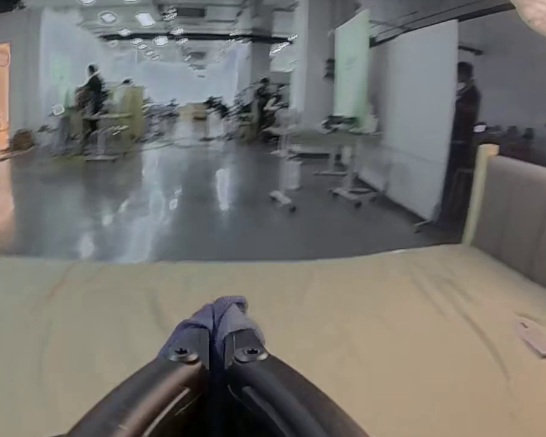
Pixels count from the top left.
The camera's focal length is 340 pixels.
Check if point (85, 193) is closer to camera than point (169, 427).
No

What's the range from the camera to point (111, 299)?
About 0.79 meters

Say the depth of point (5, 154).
About 4.88 meters

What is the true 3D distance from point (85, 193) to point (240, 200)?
About 1.71 meters

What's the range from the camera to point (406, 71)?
About 3.20 meters

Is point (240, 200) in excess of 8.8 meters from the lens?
No

